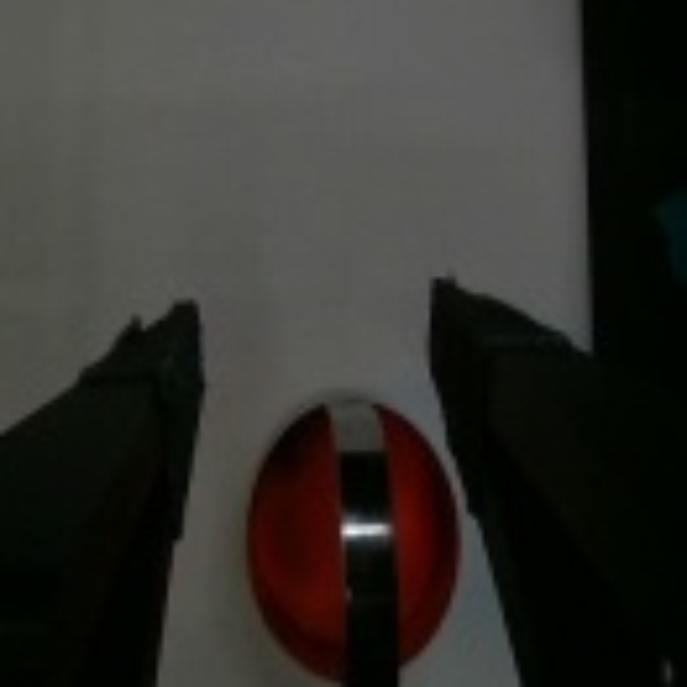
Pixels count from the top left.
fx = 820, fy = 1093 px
**Question:** Depth estimate for the spot at pixel <422, 18>, please. Round it. Spell it out.
**Answer:** twenty-five centimetres

**Question:** Depth reading at the spot at pixel <364, 76>? Round it. Spell it out.
**Answer:** twenty-five centimetres

**Question:** distance from camera to the spot at pixel <453, 86>? Round it. Spell it out.
**Answer:** twenty-five centimetres

**Question:** Can you tell how far the spot at pixel <217, 55> is from the camera? Round it. Spell it out.
**Answer:** twenty-five centimetres

